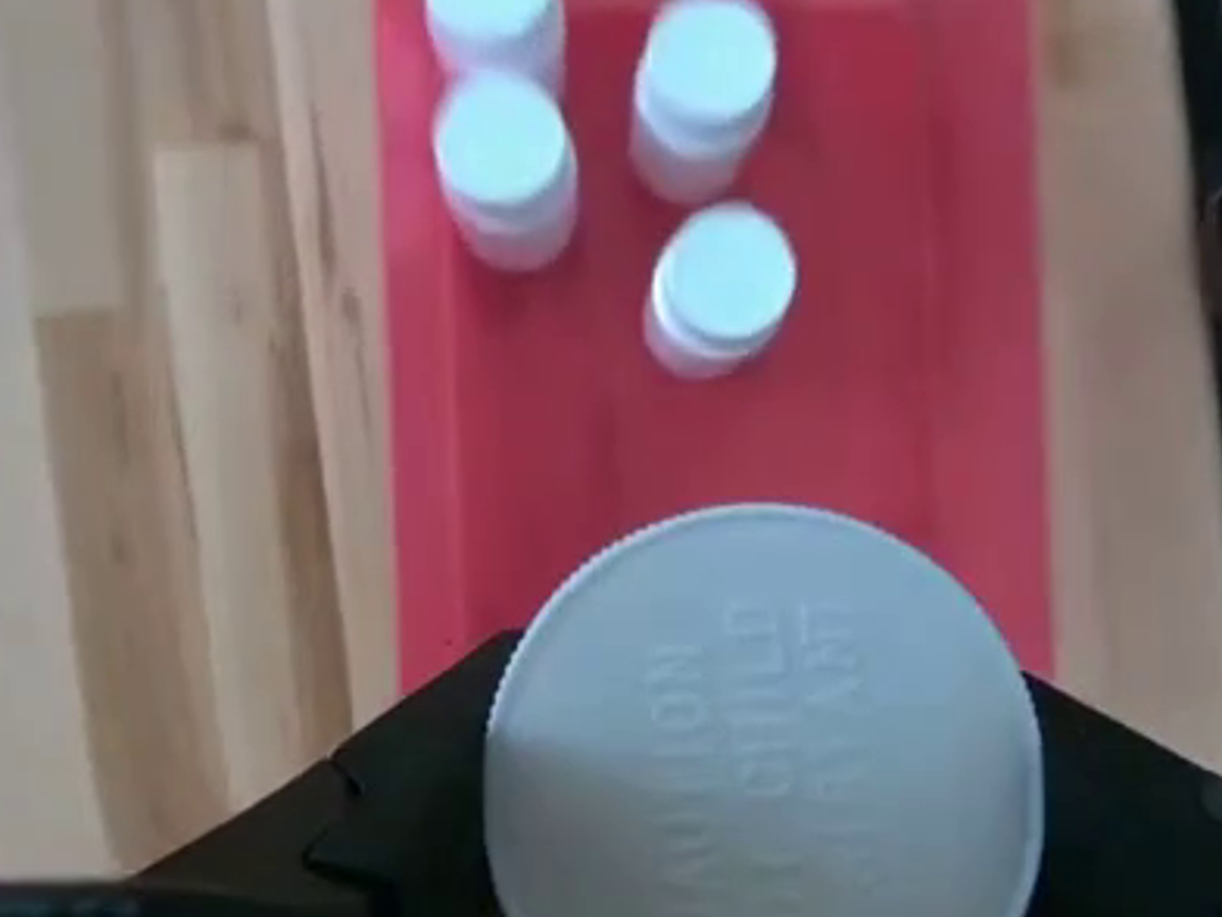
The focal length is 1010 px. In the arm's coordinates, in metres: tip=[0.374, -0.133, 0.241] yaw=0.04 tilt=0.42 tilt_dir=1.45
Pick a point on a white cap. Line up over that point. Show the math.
White cap: pixel (765, 731)
Going straight down, the gripper lands at: (751, 691)
Offset right in the picture: about -0.003 m
Offset up in the picture: about 0.000 m
Picture right, in the arm's axes = (cos(yaw), sin(yaw)) = (cos(0.04), sin(0.04)) = (0.999, 0.040)
Picture up, in the arm's axes = (-sin(yaw), cos(yaw)) = (-0.040, 0.999)
Move = offset right * picture right + offset up * picture up = -0.003 * (0.999, 0.040) + 0.000 * (-0.040, 0.999) = (-0.003, 0.000) m
New position = tip + move = (0.374, -0.133) + (-0.003, 0.000) = (0.371, -0.133) m
Distance to move = sqrt((-0.003)^2 + 0.000^2) = 0.003 m
Lined up already (within 0.02 m)? 0.003 < 0.02, so yes
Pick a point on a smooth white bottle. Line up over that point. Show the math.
Smooth white bottle: pixel (497, 14)
Going straight down, the gripper lands at: (751, 691)
Offset right in the picture: about -0.043 m
Offset up in the picture: about 0.166 m
Picture right, in the arm's axes = (cos(yaw), sin(yaw)) = (cos(0.04), sin(0.04)) = (0.999, 0.040)
Picture up, in the arm's axes = (-sin(yaw), cos(yaw)) = (-0.040, 0.999)
Move = offset right * picture right + offset up * picture up = -0.043 * (0.999, 0.040) + 0.166 * (-0.040, 0.999) = (-0.050, 0.164) m
New position = tip + move = (0.374, -0.133) + (-0.050, 0.164) = (0.324, 0.031) m
Distance to move = sqrt((-0.050)^2 + 0.164^2) = 0.171 m
Lined up already (within 0.02 m)? 0.171 >= 0.02, so no
